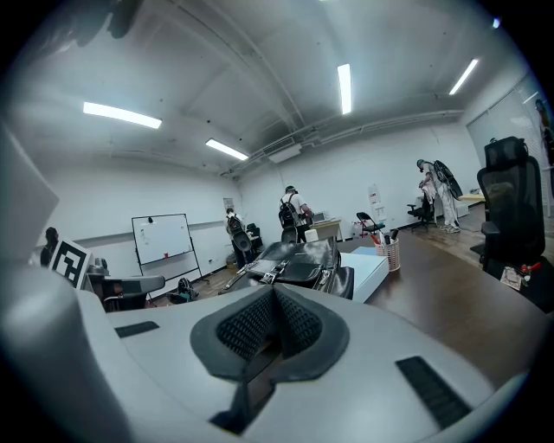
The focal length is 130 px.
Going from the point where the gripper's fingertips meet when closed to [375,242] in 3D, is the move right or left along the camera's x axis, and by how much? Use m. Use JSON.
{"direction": "right", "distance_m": 0.364}

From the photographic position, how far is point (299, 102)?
2.424m

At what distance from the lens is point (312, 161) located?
11.886ft

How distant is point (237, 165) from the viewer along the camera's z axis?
12.908ft

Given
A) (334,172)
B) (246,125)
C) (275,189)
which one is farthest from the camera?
(275,189)

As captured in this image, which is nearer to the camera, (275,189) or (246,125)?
(246,125)

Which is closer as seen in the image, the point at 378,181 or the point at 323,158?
the point at 378,181

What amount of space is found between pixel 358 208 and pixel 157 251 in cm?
478.3

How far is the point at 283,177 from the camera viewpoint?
4.098 meters

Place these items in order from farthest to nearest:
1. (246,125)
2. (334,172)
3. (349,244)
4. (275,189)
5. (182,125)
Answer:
(275,189), (334,172), (246,125), (182,125), (349,244)

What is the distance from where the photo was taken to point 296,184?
3.915 m

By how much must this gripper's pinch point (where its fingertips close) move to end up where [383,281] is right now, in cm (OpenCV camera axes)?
(33.8, 14.0, 20.9)

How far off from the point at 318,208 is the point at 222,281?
3164 millimetres

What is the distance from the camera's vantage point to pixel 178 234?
2.537m

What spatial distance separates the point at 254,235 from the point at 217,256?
1.324 metres

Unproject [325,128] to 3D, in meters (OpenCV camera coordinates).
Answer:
(1.420, -2.598, 3.157)

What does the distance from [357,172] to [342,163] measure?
501 millimetres

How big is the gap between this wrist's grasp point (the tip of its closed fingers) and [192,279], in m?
3.544

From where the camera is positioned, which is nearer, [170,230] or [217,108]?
[217,108]

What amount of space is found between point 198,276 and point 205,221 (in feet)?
4.876

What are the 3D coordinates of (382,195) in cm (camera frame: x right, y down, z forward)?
(273.7, -63.0, 280.6)

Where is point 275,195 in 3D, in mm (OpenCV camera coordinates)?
(-12, -805, 4259)

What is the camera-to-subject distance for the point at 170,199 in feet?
8.590

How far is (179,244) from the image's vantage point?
250.5 cm

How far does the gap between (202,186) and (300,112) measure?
337.9 cm

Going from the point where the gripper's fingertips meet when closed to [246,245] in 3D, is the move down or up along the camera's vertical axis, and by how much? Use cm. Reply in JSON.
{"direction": "down", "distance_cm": 49.5}

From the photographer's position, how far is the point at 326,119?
7.914 feet
